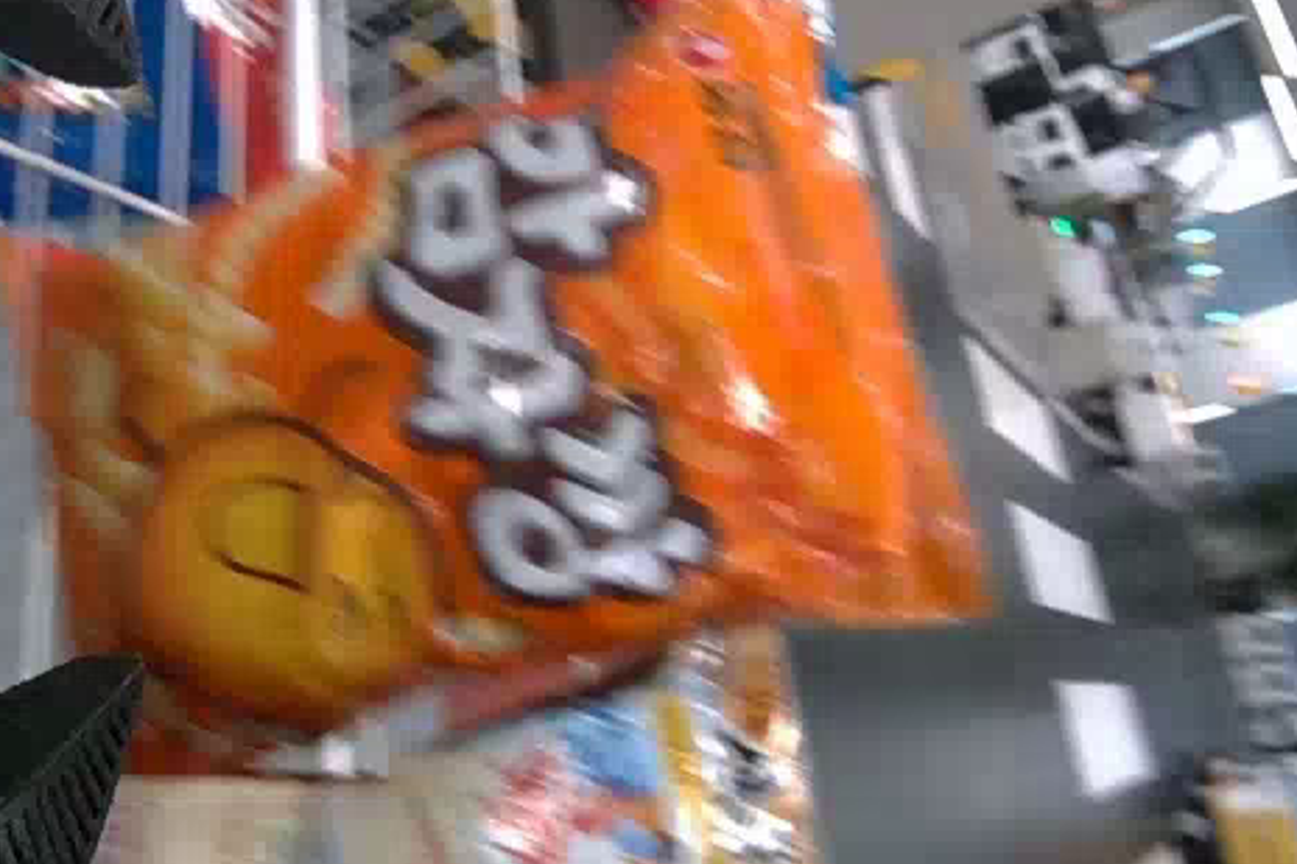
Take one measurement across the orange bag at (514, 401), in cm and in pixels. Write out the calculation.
Real span ≈ 21.5 cm
Endpoints: (59, 548), (887, 282)
Apparent span = √((887 − 59)² + (548 − 282)²) = 870 px
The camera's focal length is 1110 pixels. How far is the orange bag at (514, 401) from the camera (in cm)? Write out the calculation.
Distance from the camera = focal length × real span ÷ apparent span = 1110 × 21.5 ÷ 870 = 27.4 cm
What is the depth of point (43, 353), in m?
0.290
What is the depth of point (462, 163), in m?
0.267
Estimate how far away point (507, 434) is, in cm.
25.2
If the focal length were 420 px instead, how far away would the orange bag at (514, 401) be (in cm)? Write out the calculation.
Distance from the camera = focal length × real span ÷ apparent span = 420 × 21.5 ÷ 870 = 10.4 cm
